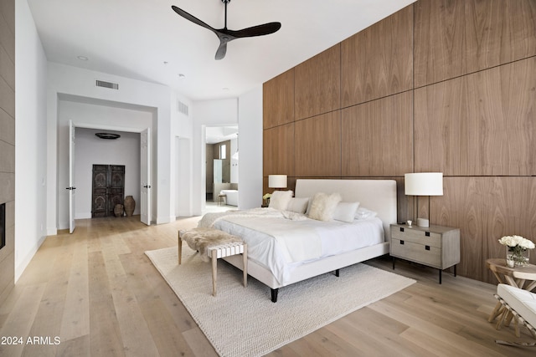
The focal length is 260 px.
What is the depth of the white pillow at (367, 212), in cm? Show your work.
Edges: (355, 214), (377, 214)
Actual size ~ 30.1 cm
Size in the image = 377 - 355 = 22 px
Distance from the camera = focal length * actual size / size in the image = 260 * 30.1 / 22 = 355.7 cm
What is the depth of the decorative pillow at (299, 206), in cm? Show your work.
Edges: (287, 205), (308, 205)
Actual size ~ 33.1 cm
Size in the image = 308 - 287 = 21 px
Distance from the camera = focal length * actual size / size in the image = 260 * 33.1 / 21 = 409.8 cm
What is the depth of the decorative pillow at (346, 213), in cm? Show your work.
Edges: (333, 212), (357, 212)
Actual size ~ 31.6 cm
Size in the image = 357 - 333 = 24 px
Distance from the camera = focal length * actual size / size in the image = 260 * 31.6 / 24 = 342.3 cm
